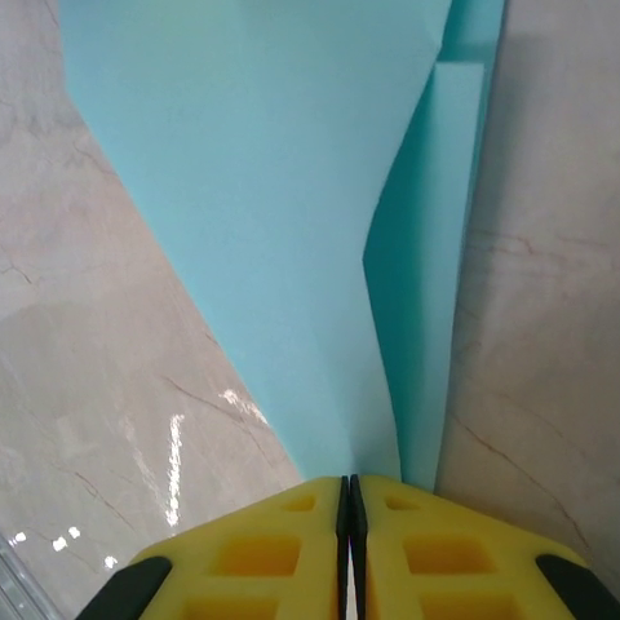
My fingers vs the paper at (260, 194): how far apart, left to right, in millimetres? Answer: 16 millimetres left
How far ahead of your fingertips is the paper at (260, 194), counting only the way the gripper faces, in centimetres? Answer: 2 centimetres
